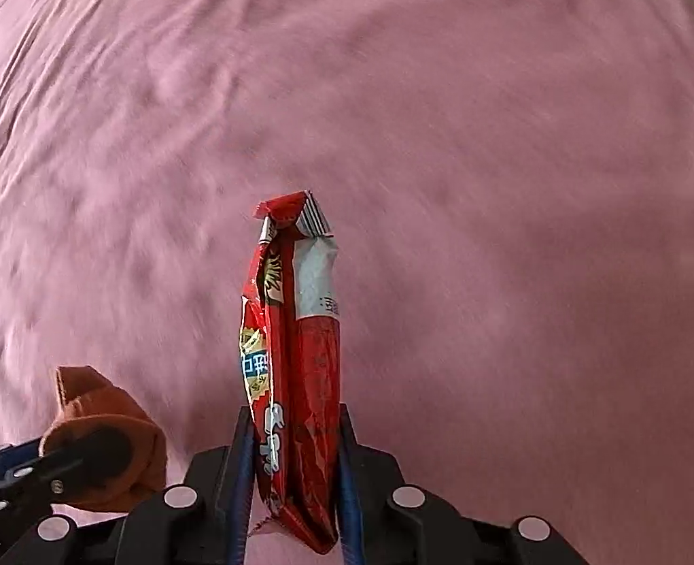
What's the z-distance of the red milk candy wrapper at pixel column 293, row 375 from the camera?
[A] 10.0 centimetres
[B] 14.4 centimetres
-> A
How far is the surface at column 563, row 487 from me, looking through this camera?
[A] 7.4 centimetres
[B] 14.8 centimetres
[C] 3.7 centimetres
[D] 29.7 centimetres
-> B
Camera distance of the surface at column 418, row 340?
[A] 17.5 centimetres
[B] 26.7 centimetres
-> A
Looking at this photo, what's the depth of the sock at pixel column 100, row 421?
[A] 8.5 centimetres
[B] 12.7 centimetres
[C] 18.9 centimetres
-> B
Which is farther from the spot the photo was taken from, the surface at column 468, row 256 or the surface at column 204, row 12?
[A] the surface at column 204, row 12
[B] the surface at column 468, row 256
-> A
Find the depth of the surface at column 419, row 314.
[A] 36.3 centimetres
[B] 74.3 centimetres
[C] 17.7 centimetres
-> C
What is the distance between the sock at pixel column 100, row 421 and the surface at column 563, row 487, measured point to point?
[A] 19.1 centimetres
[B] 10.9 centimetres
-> A
